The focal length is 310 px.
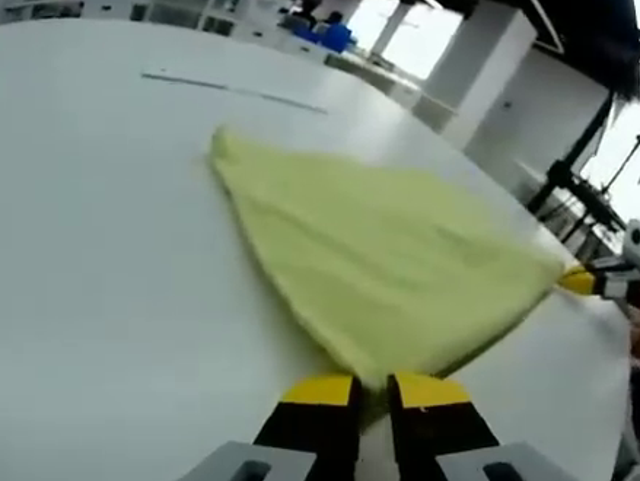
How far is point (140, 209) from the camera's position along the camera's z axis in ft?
0.510

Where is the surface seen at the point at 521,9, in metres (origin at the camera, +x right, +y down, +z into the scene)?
(2.524, -3.205, 2.635)

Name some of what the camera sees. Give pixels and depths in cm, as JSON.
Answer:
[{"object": "yellow garment", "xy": [384, 257], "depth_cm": 19.6}, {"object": "template lines", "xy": [236, 91], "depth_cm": 37.3}]

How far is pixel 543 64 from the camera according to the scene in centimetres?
331.8

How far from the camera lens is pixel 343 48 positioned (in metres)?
2.289

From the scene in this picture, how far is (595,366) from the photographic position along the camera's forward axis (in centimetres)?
20.0

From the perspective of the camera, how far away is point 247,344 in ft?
0.402

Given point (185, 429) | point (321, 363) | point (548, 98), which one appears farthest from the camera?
point (548, 98)

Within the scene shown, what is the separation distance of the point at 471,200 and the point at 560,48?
4949mm

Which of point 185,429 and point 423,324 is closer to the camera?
point 185,429

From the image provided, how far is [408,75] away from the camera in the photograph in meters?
4.594

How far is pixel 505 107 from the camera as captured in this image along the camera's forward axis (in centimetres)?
395.9

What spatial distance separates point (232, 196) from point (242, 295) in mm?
78

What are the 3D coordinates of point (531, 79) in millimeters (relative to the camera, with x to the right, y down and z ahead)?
(3175, -2591, 3522)

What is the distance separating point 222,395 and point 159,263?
70 mm

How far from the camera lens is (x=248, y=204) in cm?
18.9

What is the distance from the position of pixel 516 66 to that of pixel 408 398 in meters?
5.004
